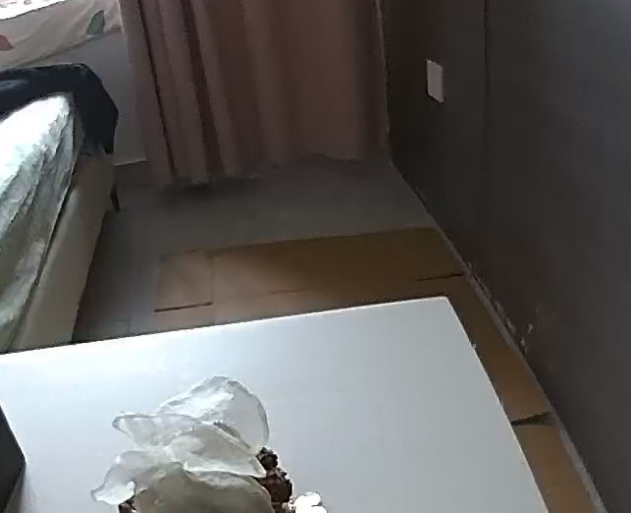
Quick one: depth of the sheer white pouch near 198,492? Tell me briefly.

The depth is 235 millimetres.

So how far away from us is pixel 326,427 in this picture? Tell me briefly.

330 millimetres.

How far from the camera would you say pixel 49,493 is? Tell me briefly.

Roughly 291 millimetres.

Which one is closer to the lens, pixel 185,264 or pixel 612,272, in this image? Tell me briefly.

Pixel 612,272, by the look of it.

Let me know the depth of pixel 288,41. Tell me briefly.

Approximately 1604 millimetres.

Is pixel 16,141 more than 2000 millimetres from where the picture was taken? (yes/no)

no

Depth of pixel 594,384 from the viewer? Tell me briefly.

Around 811 millimetres.

